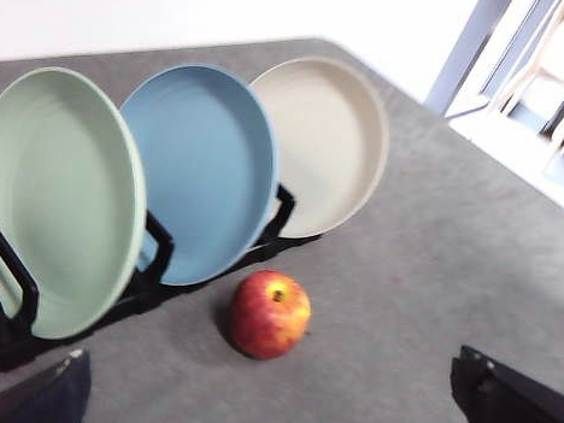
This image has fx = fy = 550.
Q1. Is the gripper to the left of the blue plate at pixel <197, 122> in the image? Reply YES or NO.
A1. NO

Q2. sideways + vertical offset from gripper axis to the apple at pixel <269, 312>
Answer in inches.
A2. The gripper should go 0.2 in left and 5.3 in down.

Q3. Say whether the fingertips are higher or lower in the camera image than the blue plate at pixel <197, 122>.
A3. The fingertips are lower in the camera image.

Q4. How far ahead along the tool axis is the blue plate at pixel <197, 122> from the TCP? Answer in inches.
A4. 16.1 in or so.

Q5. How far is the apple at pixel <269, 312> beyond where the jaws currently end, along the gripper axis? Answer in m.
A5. Estimated 0.302 m.

